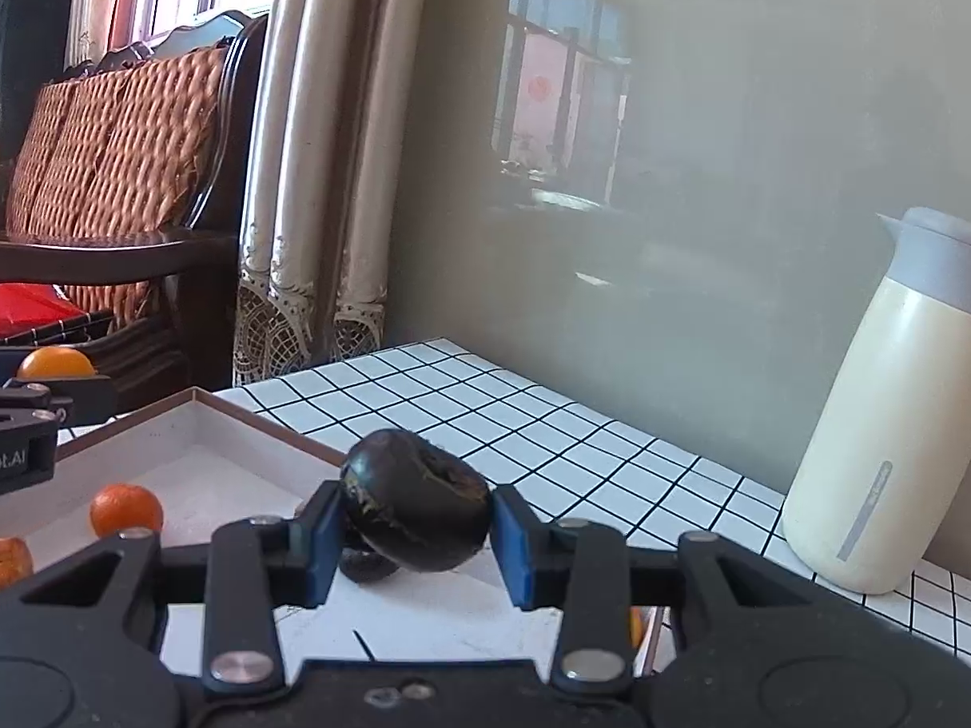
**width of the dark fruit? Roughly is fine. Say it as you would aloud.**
four centimetres

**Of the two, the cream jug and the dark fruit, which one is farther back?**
the cream jug

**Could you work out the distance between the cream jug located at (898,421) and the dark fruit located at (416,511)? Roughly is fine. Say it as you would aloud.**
thirty-six centimetres

